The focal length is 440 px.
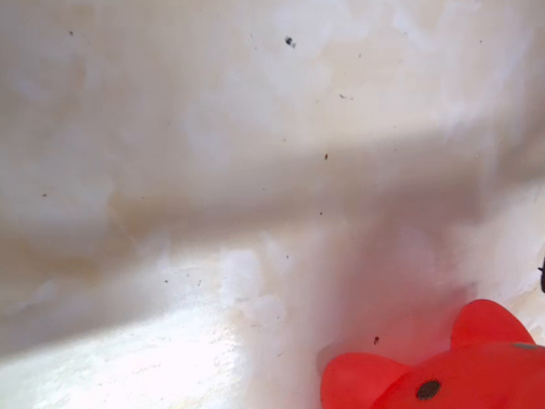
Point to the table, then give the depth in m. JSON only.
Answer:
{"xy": [77, 189], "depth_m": 0.113}

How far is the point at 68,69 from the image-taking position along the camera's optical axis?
0.108 metres

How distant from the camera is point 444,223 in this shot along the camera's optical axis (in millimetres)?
158

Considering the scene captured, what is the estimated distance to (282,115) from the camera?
0.128 metres

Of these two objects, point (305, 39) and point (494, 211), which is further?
point (494, 211)

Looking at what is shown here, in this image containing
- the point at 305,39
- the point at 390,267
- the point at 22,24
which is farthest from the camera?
the point at 390,267

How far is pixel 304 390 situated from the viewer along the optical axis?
15.0cm

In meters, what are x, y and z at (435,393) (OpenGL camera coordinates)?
(0.046, -0.049, -0.116)

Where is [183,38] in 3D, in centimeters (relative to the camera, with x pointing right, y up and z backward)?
(-2.1, 3.8, -11.5)

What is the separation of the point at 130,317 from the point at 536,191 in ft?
0.522

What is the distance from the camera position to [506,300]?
0.181 m

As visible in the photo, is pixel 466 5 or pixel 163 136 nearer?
pixel 163 136

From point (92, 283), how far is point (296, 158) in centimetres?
6.4

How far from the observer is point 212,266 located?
0.424 ft

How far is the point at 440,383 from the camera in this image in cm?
11.9

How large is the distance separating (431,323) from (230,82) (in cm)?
11.3

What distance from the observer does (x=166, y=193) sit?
0.396ft
